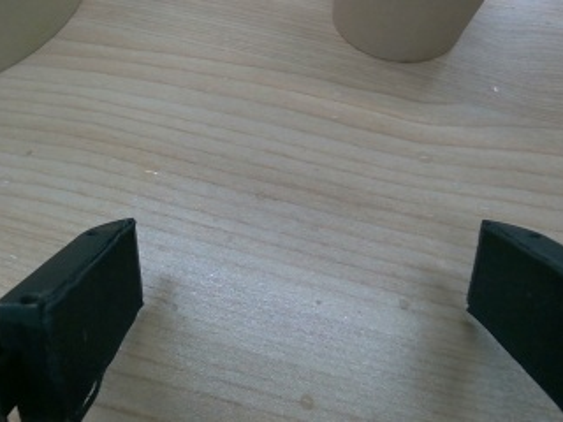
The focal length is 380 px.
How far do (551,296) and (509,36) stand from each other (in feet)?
0.443

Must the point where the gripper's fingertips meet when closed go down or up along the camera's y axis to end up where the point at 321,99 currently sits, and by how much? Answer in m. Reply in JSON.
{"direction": "up", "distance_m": 0.047}

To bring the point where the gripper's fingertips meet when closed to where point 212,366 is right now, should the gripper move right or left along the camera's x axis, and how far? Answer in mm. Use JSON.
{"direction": "left", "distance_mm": 23}

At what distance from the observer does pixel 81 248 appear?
7.1 cm

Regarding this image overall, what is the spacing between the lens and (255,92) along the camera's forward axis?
141 mm

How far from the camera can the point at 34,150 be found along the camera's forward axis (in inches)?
4.96

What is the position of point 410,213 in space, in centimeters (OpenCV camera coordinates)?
(4.0, 0.1, 12.0)

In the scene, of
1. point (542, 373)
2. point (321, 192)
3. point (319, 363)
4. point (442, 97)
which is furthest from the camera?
point (442, 97)

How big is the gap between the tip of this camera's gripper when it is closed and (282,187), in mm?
18

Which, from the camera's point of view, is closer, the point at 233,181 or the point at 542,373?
the point at 542,373

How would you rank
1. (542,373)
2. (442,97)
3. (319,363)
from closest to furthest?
(542,373) < (319,363) < (442,97)

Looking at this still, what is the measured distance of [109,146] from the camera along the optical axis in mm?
127

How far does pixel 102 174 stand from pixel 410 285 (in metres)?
0.101

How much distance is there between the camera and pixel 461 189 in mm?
125

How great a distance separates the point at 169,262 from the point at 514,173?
4.51 inches

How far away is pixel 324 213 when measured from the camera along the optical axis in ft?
0.390

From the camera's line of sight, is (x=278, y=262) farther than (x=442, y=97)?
No

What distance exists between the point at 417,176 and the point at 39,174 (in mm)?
124

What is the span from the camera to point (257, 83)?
143 millimetres

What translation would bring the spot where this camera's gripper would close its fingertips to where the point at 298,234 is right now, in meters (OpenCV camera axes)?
(0.000, 0.001, 0.003)

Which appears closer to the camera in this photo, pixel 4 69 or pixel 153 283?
pixel 153 283

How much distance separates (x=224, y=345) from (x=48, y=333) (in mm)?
53

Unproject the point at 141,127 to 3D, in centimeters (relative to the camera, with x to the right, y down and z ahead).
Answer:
(-4.9, -2.9, 13.2)

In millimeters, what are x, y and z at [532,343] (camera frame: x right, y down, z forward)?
(47, 25, 73)

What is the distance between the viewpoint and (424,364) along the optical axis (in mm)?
100

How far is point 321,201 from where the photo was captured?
0.121 meters

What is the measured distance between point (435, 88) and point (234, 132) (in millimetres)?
77
